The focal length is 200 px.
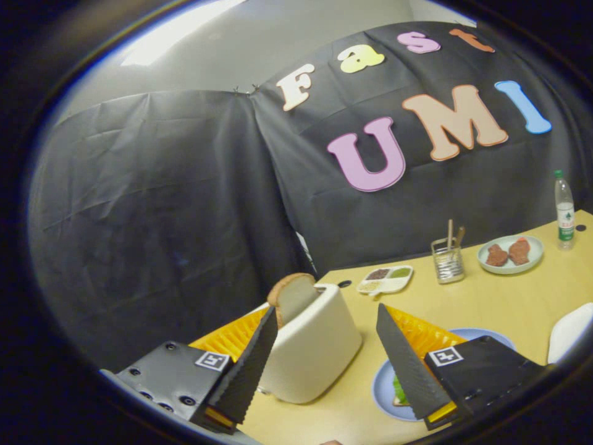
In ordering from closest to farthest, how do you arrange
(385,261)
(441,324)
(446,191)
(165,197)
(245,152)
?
(441,324), (446,191), (165,197), (385,261), (245,152)

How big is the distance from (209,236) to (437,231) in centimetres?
91.3

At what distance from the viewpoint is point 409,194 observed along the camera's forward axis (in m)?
0.70

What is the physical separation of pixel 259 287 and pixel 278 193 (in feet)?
1.77

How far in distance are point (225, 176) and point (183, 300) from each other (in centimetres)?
62.7

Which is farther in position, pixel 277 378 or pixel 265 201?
pixel 265 201

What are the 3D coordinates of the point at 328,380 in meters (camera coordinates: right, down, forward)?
(0.037, 0.289, 0.225)

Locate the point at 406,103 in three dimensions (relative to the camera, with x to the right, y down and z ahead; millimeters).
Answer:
(416, -569, 597)

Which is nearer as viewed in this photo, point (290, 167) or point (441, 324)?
point (441, 324)

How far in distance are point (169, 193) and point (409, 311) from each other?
3.017ft

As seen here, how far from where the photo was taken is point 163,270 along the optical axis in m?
0.61

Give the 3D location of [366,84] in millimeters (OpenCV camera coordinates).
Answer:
(280, -730, 679)

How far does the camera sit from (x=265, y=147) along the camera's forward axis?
1.08 meters

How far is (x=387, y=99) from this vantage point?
2.116 ft

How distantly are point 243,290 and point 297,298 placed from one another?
60.7cm

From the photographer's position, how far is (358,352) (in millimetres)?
303

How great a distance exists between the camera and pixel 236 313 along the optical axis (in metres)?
0.74

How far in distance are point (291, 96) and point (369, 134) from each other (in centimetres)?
56.3

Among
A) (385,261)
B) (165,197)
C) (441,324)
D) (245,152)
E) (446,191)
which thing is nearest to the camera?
(441,324)

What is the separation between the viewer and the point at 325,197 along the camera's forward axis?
94.0 centimetres

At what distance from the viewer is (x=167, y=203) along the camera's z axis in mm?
689

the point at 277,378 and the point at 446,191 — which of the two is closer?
the point at 277,378

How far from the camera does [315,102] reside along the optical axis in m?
0.87
